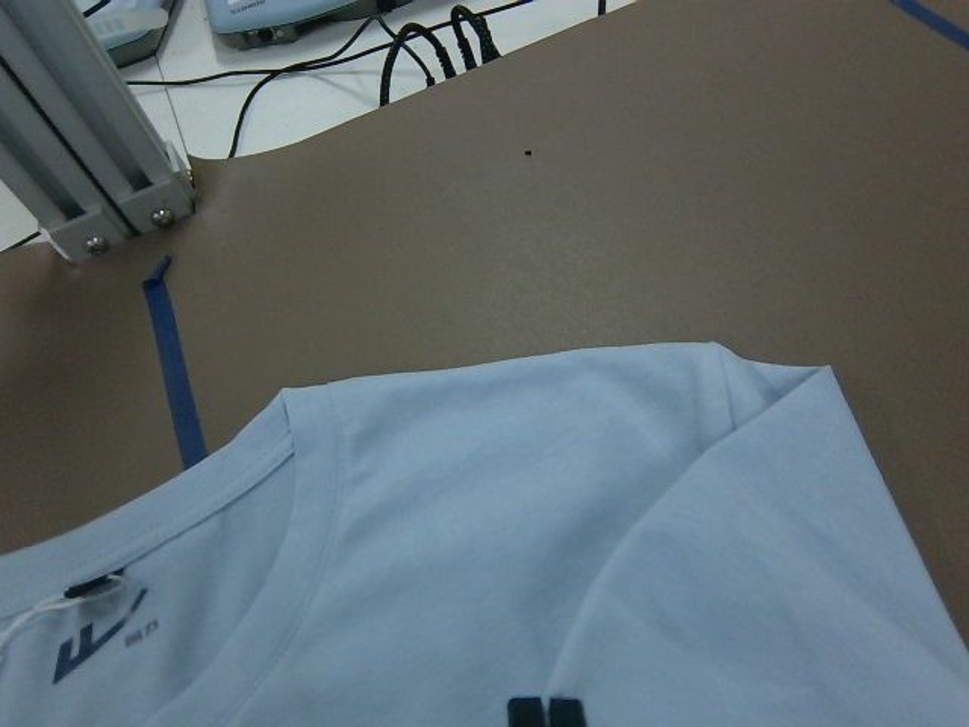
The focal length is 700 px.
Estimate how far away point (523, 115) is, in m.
0.356
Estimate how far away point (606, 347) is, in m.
0.270
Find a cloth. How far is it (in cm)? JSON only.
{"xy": [654, 533], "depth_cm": 22.0}
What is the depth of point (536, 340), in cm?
28.0
